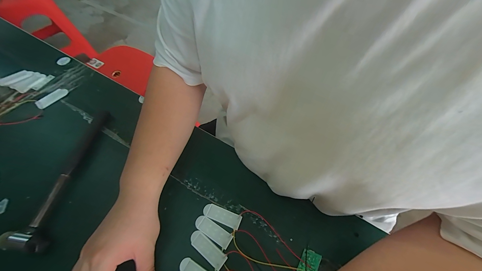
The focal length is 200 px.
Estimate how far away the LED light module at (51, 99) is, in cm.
41.4
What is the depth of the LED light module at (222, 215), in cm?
30.2
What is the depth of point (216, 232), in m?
0.288
